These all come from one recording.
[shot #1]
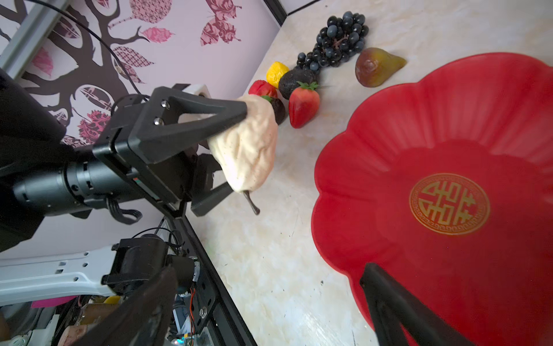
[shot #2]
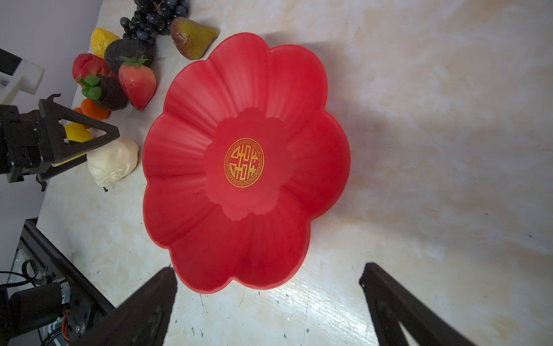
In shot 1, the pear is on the right.
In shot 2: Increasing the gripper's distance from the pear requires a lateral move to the right.
